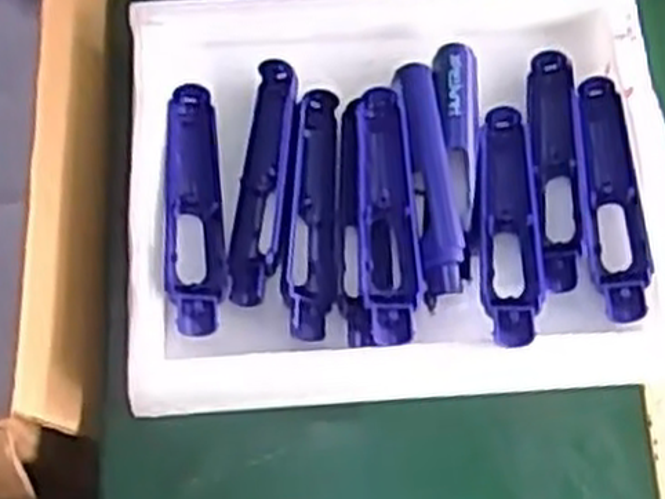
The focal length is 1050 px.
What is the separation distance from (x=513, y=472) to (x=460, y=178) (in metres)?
0.196

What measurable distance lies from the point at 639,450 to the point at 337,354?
203mm

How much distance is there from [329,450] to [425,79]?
26.1 centimetres

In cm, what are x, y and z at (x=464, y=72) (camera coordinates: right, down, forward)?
(9.0, -11.8, 72.3)

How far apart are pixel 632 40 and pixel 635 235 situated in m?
0.136

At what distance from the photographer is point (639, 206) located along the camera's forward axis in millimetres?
705

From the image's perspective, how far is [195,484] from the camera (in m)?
0.646

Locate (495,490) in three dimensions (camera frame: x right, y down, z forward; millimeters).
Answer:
(103, 151, 642)

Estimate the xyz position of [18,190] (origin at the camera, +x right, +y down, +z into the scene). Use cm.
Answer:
(-22.2, -3.9, 75.9)

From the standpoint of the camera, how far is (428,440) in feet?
2.157

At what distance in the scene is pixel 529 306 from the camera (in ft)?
2.098

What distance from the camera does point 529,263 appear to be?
66.9 centimetres

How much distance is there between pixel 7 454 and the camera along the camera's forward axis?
623 mm

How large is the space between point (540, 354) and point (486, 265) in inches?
2.60

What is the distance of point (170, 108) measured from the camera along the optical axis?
0.733 metres

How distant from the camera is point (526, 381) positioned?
0.662m

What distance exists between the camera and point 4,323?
0.720m
